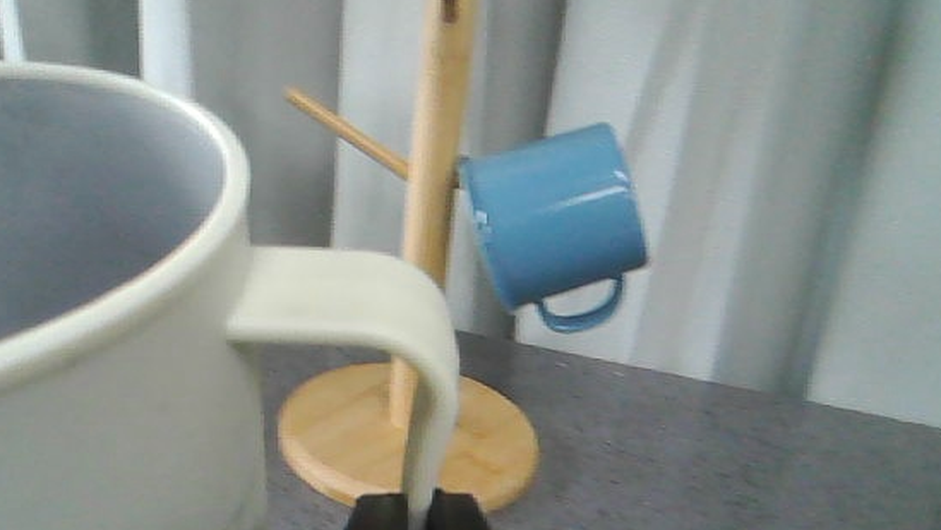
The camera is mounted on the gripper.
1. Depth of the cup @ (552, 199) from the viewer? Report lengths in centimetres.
Approx. 35.8 centimetres
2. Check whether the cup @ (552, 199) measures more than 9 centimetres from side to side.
No
